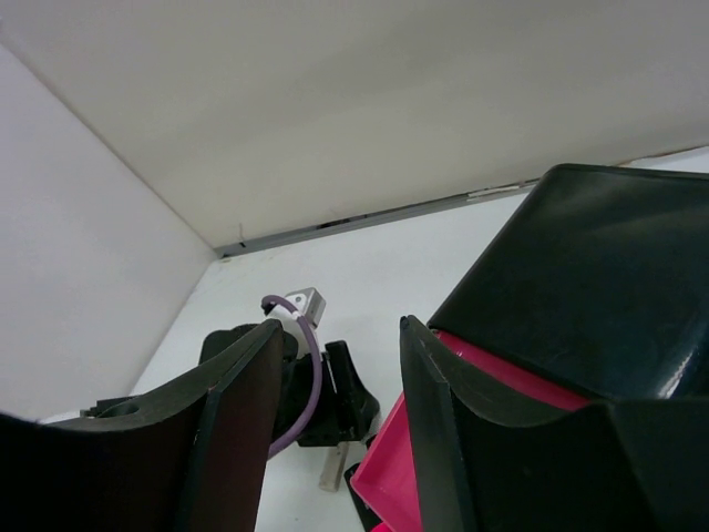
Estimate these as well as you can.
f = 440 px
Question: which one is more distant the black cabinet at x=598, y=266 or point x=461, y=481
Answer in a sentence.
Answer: It's the black cabinet at x=598, y=266.

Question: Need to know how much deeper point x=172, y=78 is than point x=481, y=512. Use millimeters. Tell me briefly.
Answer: About 649 mm further away.

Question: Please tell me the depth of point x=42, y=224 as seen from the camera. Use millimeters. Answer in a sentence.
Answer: The depth is 735 mm.

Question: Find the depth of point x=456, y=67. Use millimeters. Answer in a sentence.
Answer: I'd say 591 mm.

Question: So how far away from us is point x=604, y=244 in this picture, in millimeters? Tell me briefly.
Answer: Approximately 297 mm.

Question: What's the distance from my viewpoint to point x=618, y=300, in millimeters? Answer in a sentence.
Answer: I'd estimate 264 mm.

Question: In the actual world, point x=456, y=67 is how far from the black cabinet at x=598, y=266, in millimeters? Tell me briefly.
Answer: Around 408 mm.

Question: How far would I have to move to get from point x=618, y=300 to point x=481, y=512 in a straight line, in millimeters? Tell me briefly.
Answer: roughly 245 mm

